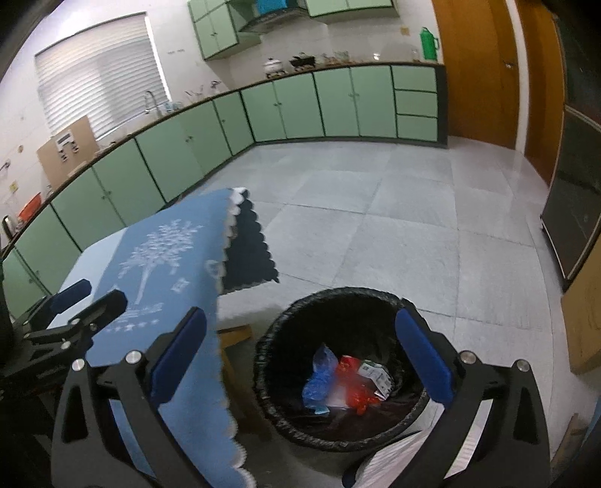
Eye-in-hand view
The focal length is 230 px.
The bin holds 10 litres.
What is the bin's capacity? 10 litres
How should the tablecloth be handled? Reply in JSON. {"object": "tablecloth", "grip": "pinch an edge gently", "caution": "clear anything resting on it first and don't pull suddenly"}
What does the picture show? A robot's gripper is in a kitchen with green cabinets, beside a cloth-covered table and above a black-lined bin with some rubbish in it.
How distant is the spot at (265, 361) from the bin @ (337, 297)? approx. 0.203 meters
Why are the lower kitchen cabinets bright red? They aren't red; the lower cabinets are pale green.
